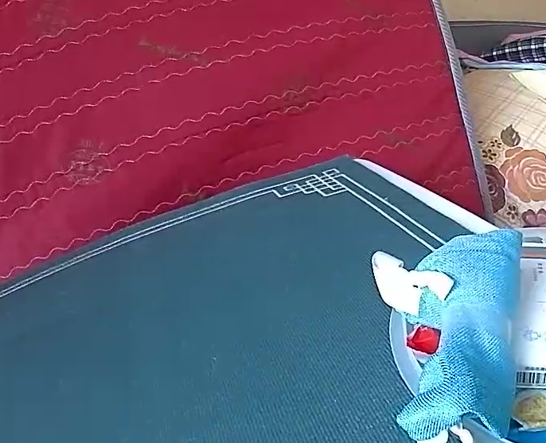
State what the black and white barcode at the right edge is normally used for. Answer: A barcode is normally scanned to identify a product.
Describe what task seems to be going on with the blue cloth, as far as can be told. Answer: The blue cloth seems to be being handled above the dark teal surface, but the exact task isn't clear.
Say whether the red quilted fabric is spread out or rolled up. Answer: The red quilted fabric is spread out.
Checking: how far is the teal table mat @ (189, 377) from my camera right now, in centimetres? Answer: approx. 31.1 cm
